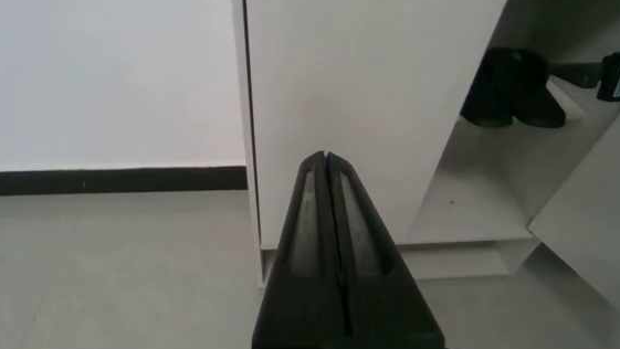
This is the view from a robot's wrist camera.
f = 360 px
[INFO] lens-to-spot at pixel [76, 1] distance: 46.4 cm.
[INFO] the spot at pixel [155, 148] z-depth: 62.6 cm.
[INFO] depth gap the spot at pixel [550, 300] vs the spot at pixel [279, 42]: 32.6 cm.
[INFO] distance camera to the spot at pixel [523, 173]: 58.3 cm.
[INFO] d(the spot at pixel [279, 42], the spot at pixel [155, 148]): 42.2 cm.
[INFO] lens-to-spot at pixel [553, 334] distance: 58.1 cm.
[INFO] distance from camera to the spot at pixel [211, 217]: 65.6 cm.
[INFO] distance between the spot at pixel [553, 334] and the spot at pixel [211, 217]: 60.9 cm.
